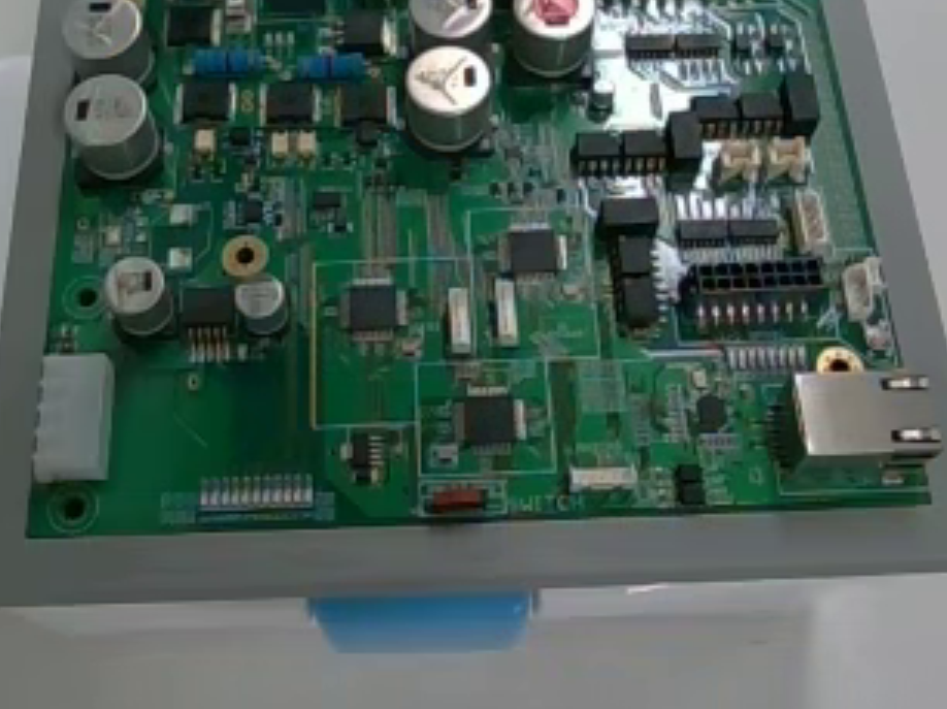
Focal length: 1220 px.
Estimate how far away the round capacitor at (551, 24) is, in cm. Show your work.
True size ≈ 1.6 cm
Endpoints: (515, 24), (592, 24)
Apparent size = 592 − 515 = 77 px
Distance = focal length × true size / apparent size = 1220 × 1.6 / 77 = 25.4 cm
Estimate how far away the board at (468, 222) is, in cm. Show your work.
True size ≈ 16.9 cm
Endpoints: (58, 239), (868, 207)
Apparent size = √((868 − 58)² + (239 − 207)²) = 811 px
Distance = focal length × true size / apparent size = 1220 × 16.9 / 811 = 25.4 cm
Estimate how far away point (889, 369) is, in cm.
23.7
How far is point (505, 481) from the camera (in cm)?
23.2
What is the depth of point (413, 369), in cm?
24.2
